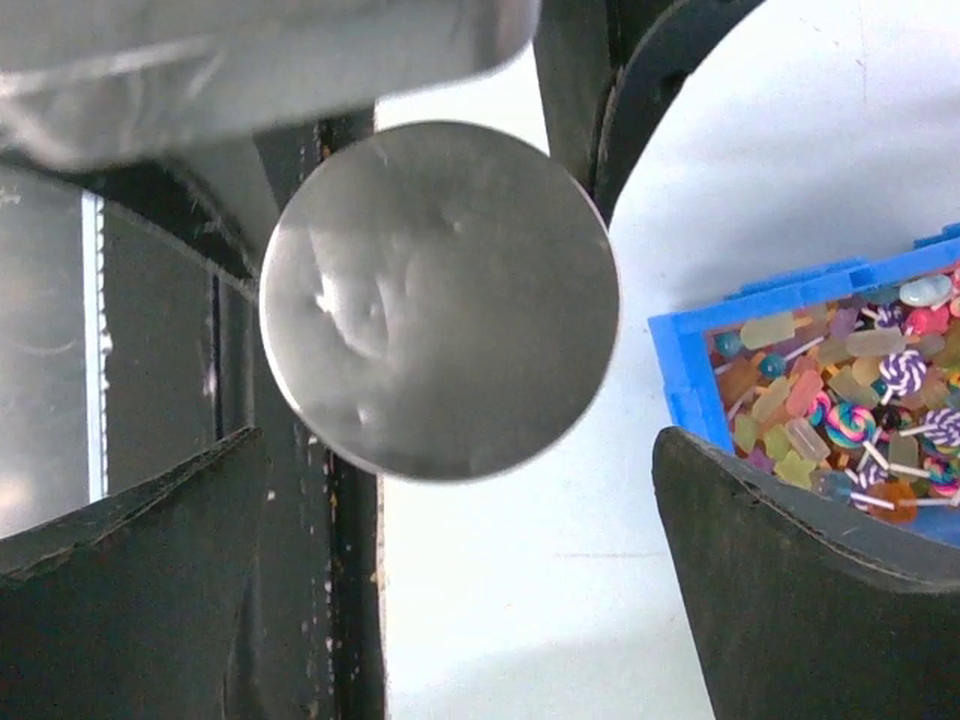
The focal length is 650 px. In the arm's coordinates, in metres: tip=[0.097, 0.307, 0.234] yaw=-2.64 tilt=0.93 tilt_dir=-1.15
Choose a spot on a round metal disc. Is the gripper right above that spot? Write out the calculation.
Round metal disc: pixel (440, 285)
Going straight down, the gripper lands at: (458, 438)
Error right in the image: about -0.004 m
Error up in the image: about 0.034 m
Image right, in the arm's axes = (cos(yaw), sin(yaw)) = (cos(-2.64), sin(-2.64)) = (-0.877, -0.481)
Image up, in the arm's axes = (-sin(yaw), cos(yaw)) = (0.481, -0.877)
Move = error right * image right + error up * image up = -0.004 * (-0.877, -0.481) + 0.034 * (0.481, -0.877) = (0.020, -0.028) m
New position = tip + move = (0.097, 0.307) + (0.020, -0.028) = (0.117, 0.279) m
Length of the move = sqrt(0.020^2 + (-0.028)^2) = 0.034 m
Lined up (within 0.02 m)? 0.034 >= 0.02, so no
